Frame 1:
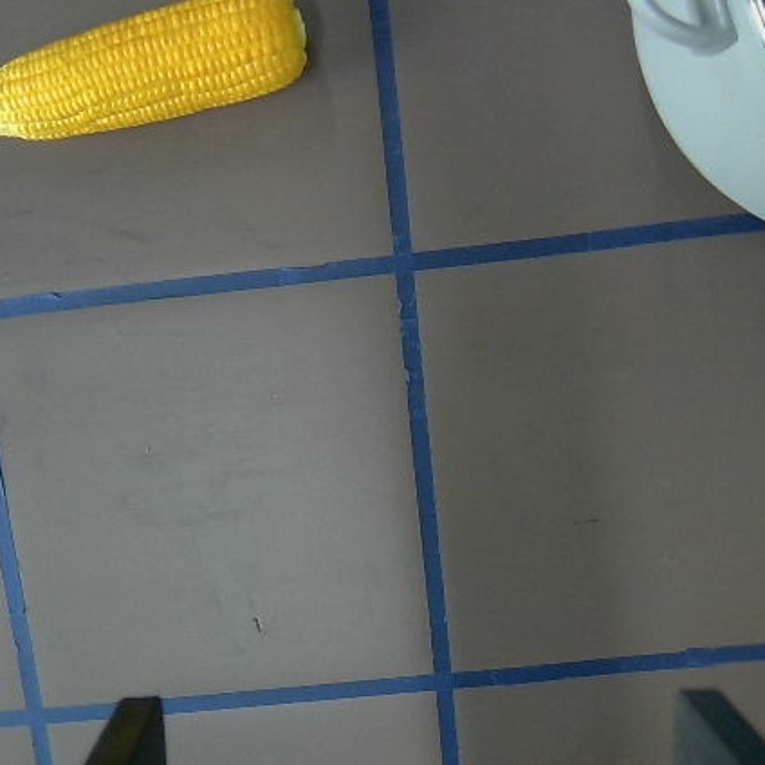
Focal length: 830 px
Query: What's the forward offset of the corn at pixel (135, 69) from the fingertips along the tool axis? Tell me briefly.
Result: About 254 mm.
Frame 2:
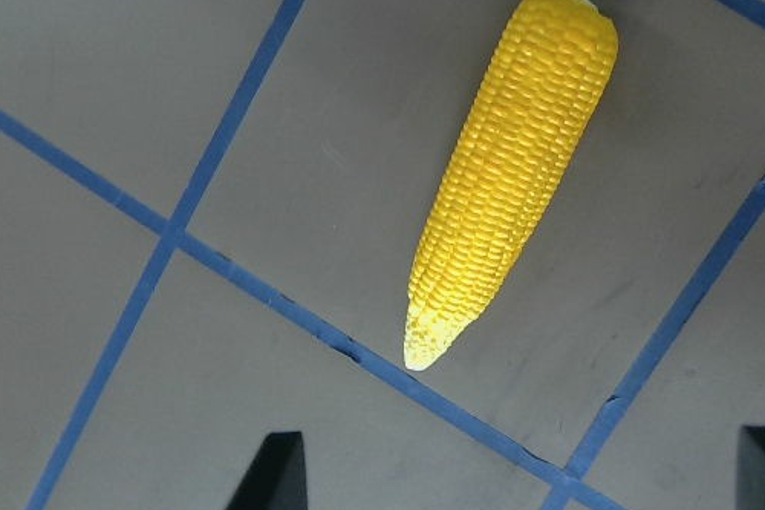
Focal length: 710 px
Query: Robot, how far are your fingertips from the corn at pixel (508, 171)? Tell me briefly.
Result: 151 mm from the fingertips.
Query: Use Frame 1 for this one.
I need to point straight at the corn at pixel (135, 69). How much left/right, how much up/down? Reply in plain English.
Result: 112 mm to the left and 194 mm up in the gripper's frame.
